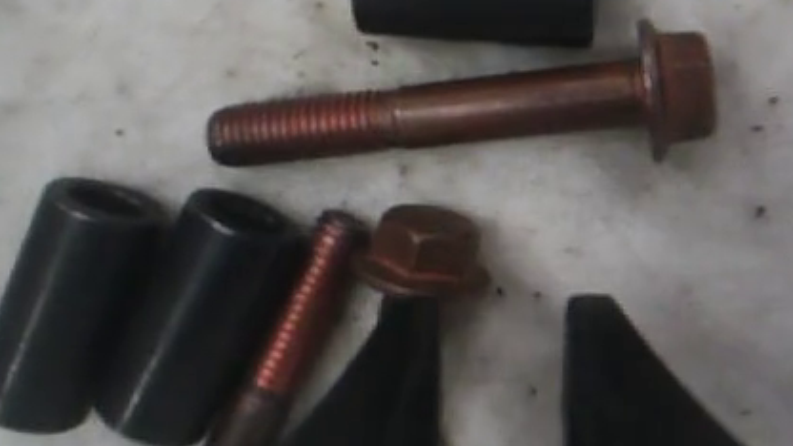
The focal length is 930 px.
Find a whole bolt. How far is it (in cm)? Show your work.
Location: (466, 107)
Endpoints: (295, 95), (713, 89)
Apparent span = √((713 − 295)² + (95 − 89)²) = 418 px
True span ≈ 6.3 cm
Distance = focal length × true span / apparent span = 930 × 6.3 / 418 = 14.0 cm
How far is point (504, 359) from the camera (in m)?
0.14
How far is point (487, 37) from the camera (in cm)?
13.1
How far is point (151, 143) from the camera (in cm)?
14.5
